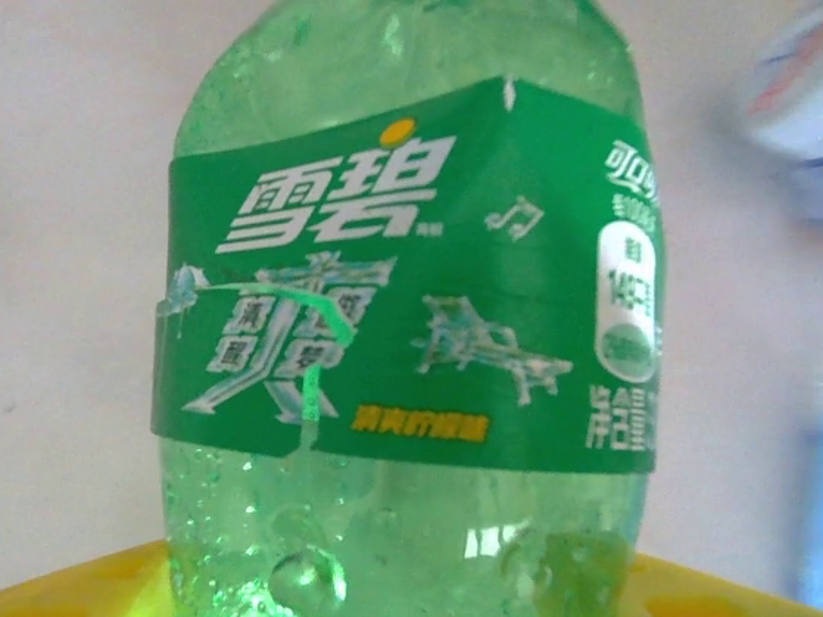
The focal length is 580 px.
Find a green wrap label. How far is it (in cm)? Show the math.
Position in the image: (426, 279)
Endpoints: (402, 460), (421, 104)
Size in pixels = √((421 − 402)² + (460 − 104)²) = 357 px
Physical size ≈ 3.7 cm
Depth = focal length × physical size ÷ size in pixels = 580 × 3.7 ÷ 357 = 6.0 cm
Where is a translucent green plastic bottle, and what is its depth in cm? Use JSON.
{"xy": [342, 582], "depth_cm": 6.5}
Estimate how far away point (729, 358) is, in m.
0.150
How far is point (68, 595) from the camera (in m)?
0.073
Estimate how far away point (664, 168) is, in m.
0.153
